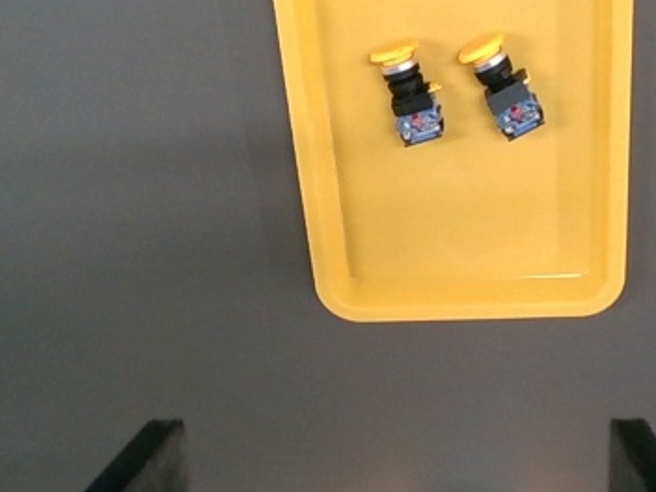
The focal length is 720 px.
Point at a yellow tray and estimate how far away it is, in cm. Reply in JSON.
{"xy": [464, 245], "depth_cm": 63.6}
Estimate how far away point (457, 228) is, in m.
0.631
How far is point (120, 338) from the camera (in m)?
0.699
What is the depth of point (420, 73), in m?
0.566
